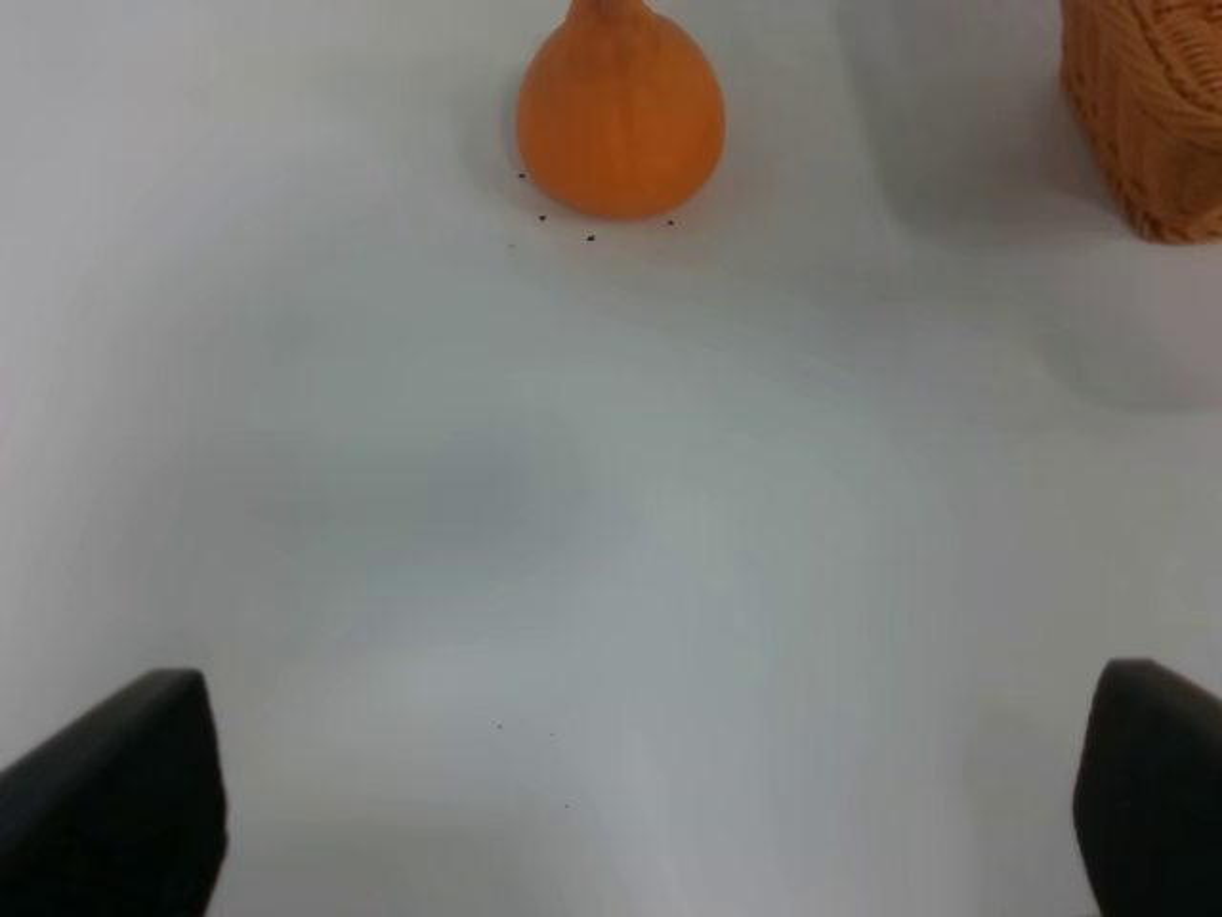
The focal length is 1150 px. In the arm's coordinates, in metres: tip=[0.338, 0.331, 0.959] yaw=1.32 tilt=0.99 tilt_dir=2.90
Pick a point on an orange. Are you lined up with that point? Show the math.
Orange: at (623, 119)
Going straight down, the gripper lands: below the picture
Error right in the picture ≈ -0.002 m
Error up in the picture ≈ 0.306 m
Picture right, in the arm's axes = (cos(yaw), sin(yaw)) = (cos(1.32), sin(1.32)) = (0.248, 0.969)
Picture up, in the arm's axes = (-sin(yaw), cos(yaw)) = (-0.969, 0.248)
Move = error right × picture right + error up × picture up = -0.002 × (0.248, 0.969) + 0.306 × (-0.969, 0.248) = (-0.297, 0.074) m
Target = tip + move = (0.338, 0.331) + (-0.297, 0.074) = (0.041, 0.405) m
Distance to move = √((-0.297)² + 0.074²) = 0.306 m
Lined up (within 0.02 m)? 0.306 ≥ 0.02, so no
